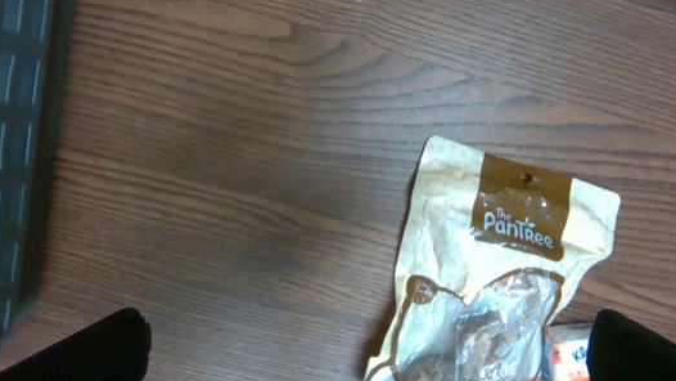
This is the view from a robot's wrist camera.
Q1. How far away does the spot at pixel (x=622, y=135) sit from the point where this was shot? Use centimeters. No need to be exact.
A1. Approx. 30 centimeters

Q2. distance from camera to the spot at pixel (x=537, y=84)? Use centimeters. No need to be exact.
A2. Approx. 29 centimeters

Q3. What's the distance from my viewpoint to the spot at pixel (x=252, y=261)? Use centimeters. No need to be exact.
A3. Approx. 31 centimeters

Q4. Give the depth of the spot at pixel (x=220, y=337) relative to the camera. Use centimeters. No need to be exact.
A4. Approx. 32 centimeters

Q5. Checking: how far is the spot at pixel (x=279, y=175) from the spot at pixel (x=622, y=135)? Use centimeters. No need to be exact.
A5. Approx. 25 centimeters

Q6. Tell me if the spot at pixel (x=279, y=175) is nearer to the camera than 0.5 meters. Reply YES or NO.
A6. YES

